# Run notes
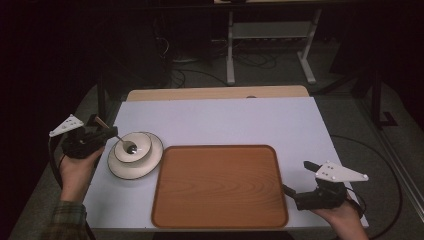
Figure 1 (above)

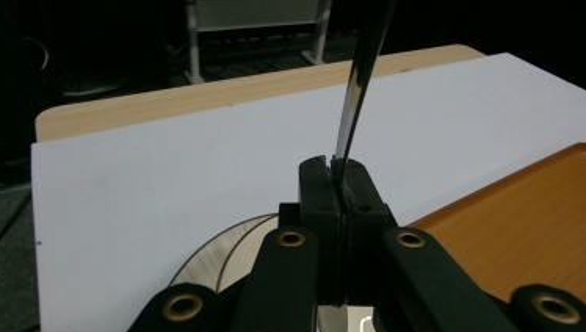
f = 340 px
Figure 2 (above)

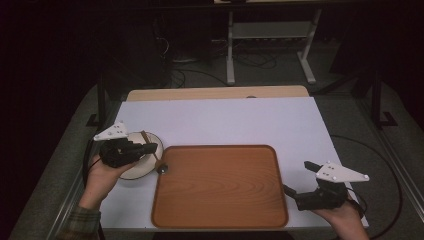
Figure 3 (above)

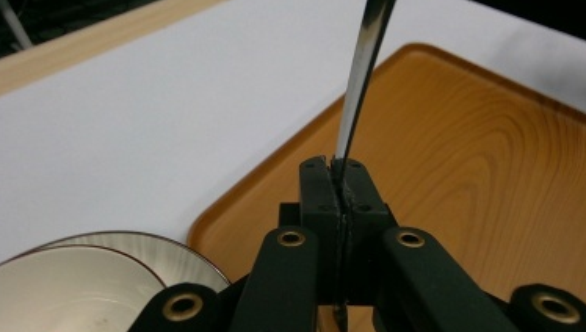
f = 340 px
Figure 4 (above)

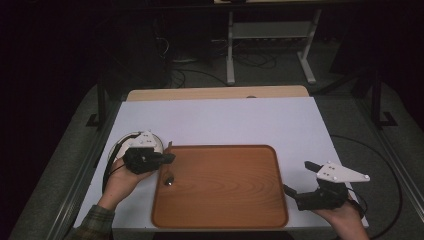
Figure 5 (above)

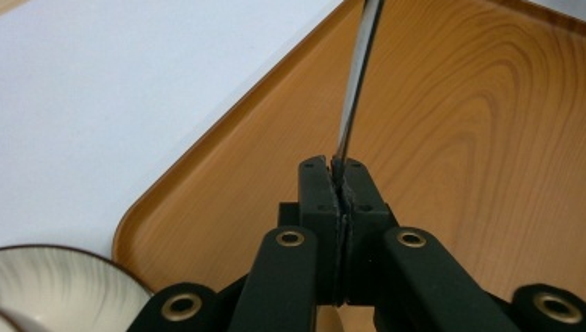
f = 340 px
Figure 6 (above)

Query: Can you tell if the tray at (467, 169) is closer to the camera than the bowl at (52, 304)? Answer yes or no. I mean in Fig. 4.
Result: no
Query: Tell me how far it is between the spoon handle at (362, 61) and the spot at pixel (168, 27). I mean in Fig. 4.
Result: The straight-line distance between the spoon handle at (362, 61) and the spot at pixel (168, 27) is 414 mm.
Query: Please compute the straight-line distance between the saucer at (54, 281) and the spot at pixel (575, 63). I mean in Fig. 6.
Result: The distance of the saucer at (54, 281) from the spot at pixel (575, 63) is about 402 mm.
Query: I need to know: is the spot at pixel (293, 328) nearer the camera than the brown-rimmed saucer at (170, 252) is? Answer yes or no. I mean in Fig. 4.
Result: yes
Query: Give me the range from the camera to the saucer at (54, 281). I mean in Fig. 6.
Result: Relative to the camera, the saucer at (54, 281) sits at a depth of 170 mm.
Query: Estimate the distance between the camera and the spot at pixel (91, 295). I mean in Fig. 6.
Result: The z-distance from the camera to the spot at pixel (91, 295) is 168 mm.
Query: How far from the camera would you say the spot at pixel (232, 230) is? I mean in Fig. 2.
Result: The image puts the spot at pixel (232, 230) at a depth of 243 mm.
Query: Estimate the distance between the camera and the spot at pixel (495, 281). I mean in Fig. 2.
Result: The spot at pixel (495, 281) appears at a camera distance of 270 mm.
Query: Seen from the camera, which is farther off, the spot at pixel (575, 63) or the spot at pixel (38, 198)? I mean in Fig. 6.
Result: Comparing the spot at pixel (38, 198) and the spot at pixel (575, 63), the more distant object is the spot at pixel (575, 63).
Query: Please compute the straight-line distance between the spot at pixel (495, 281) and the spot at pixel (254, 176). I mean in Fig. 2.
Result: The Euclidean distance from the spot at pixel (495, 281) to the spot at pixel (254, 176) measures 227 mm.
